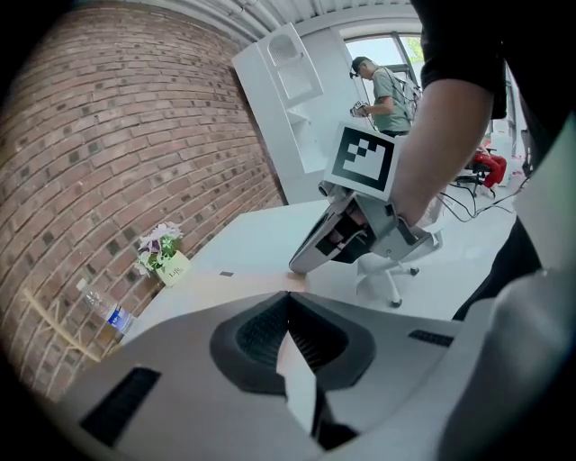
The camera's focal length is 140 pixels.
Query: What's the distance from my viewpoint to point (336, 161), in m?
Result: 0.116 m
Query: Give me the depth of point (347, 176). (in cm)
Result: 11.4 cm
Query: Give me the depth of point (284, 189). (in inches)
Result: 47.7 in
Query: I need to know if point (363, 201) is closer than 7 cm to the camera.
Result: no
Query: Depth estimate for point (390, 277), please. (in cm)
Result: 66.2 cm
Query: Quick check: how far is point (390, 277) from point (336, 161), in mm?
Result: 859 mm
